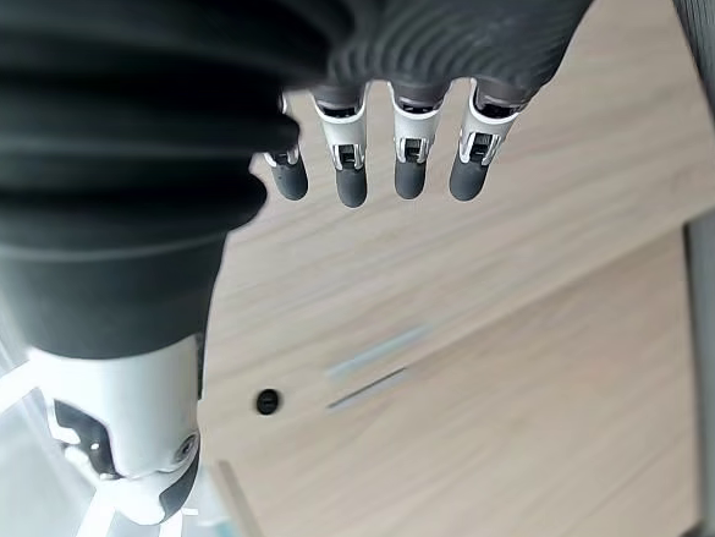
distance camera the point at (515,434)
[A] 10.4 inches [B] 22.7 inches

[B] 22.7 inches

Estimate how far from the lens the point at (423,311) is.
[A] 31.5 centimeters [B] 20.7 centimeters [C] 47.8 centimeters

[C] 47.8 centimeters

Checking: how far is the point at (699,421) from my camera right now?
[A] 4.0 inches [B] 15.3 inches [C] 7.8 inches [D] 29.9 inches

[D] 29.9 inches

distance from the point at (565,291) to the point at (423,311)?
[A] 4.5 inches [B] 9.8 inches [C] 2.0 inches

[B] 9.8 inches

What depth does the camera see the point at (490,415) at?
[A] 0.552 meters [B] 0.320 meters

[A] 0.552 meters

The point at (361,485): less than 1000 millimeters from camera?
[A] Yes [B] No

[A] Yes

